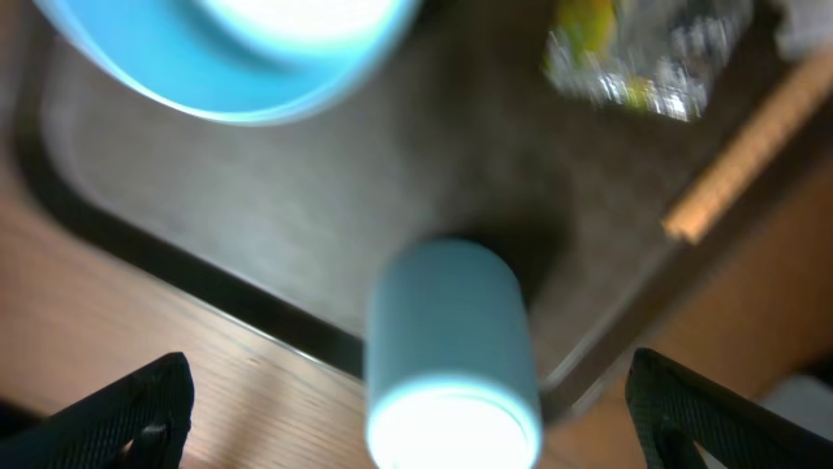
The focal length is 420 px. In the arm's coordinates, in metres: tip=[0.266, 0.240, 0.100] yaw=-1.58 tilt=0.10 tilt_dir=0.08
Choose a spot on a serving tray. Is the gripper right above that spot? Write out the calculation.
Serving tray: pixel (326, 196)
Going straight down, the gripper lands at: (416, 232)
Error right in the picture ~ -0.041 m
Error up in the picture ~ 0.018 m
Picture right, in the arm's axes = (cos(yaw), sin(yaw)) = (cos(-1.58), sin(-1.58)) = (-0.009, -1.000)
Picture up, in the arm's axes = (-sin(yaw), cos(yaw)) = (1.000, -0.009)
Move = error right * picture right + error up * picture up = -0.041 * (-0.009, -1.000) + 0.018 * (1.000, -0.009) = (0.018, 0.041) m
Target = tip + move = (0.266, 0.240) + (0.018, 0.041) = (0.284, 0.281) m
Length of the move = sqrt(0.018**2 + 0.041**2) = 0.045 m
Lined up (within 0.02 m)? 0.045 >= 0.02, so no
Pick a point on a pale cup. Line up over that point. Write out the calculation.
Pale cup: pixel (448, 340)
Going straight down, the gripper lands at: (416, 232)
Error right in the picture ~ 0.011 m
Error up in the picture ~ -0.016 m
Picture right, in the arm's axes = (cos(yaw), sin(yaw)) = (cos(-1.58), sin(-1.58)) = (-0.009, -1.000)
Picture up, in the arm's axes = (-sin(yaw), cos(yaw)) = (1.000, -0.009)
Move = error right * picture right + error up * picture up = 0.011 * (-0.009, -1.000) + (-0.016) * (1.000, -0.009) = (-0.016, -0.011) m
Target = tip + move = (0.266, 0.240) + (-0.016, -0.011) = (0.250, 0.229) m
Length of the move = sqrt((-0.016)**2 + (-0.011)**2) = 0.019 m
Lined up to begin with (within 0.02 m)? 0.019 < 0.02, so yes
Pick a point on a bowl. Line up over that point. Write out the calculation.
Bowl: pixel (247, 52)
Going straight down, the gripper lands at: (416, 232)
Error right in the picture ~ -0.068 m
Error up in the picture ~ 0.077 m
Picture right, in the arm's axes = (cos(yaw), sin(yaw)) = (cos(-1.58), sin(-1.58)) = (-0.009, -1.000)
Picture up, in the arm's axes = (-sin(yaw), cos(yaw)) = (1.000, -0.009)
Move = error right * picture right + error up * picture up = -0.068 * (-0.009, -1.000) + 0.077 * (1.000, -0.009) = (0.078, 0.067) m
Target = tip + move = (0.266, 0.240) + (0.078, 0.067) = (0.344, 0.307) m
Length of the move = sqrt(0.078**2 + 0.067**2) = 0.103 m
Lined up to begin with (within 0.02 m)? 0.103 >= 0.02, so no
